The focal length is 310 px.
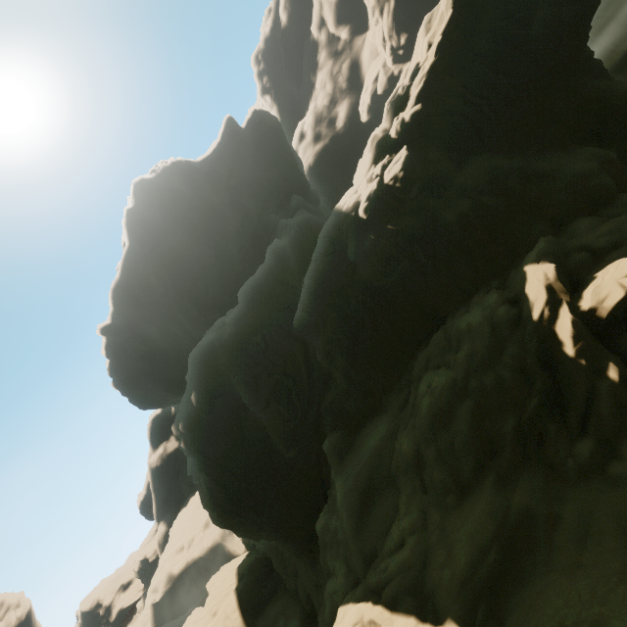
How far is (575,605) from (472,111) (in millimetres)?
23335

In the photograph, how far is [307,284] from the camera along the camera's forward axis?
71.2 ft

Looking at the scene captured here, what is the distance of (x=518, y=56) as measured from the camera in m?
17.1

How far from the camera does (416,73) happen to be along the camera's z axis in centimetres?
1928

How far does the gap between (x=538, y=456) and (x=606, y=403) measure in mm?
3092

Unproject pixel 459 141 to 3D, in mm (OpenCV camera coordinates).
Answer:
(9271, -10883, 19844)

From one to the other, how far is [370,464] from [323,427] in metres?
6.22

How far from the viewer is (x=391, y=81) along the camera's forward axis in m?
59.0

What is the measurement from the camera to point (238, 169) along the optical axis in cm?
4531

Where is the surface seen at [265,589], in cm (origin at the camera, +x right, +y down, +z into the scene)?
(-510, 2900, 3297)

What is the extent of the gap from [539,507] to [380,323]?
1220 cm

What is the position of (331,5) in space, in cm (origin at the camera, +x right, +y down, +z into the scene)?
(396, -6726, 6844)

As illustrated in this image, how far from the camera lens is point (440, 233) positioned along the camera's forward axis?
17.1 metres

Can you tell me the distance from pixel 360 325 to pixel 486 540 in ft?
42.2

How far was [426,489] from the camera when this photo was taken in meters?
14.8

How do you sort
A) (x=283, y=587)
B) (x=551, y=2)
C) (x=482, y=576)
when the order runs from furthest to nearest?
(x=283, y=587)
(x=551, y=2)
(x=482, y=576)

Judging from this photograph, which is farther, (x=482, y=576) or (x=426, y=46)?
(x=426, y=46)

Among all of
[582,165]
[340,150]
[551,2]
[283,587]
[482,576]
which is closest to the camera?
[482,576]

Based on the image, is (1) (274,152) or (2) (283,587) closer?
(2) (283,587)

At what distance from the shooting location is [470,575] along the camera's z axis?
37.1 feet

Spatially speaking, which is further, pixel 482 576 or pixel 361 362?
pixel 361 362

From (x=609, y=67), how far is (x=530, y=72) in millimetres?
21355

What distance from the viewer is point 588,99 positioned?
1650 centimetres
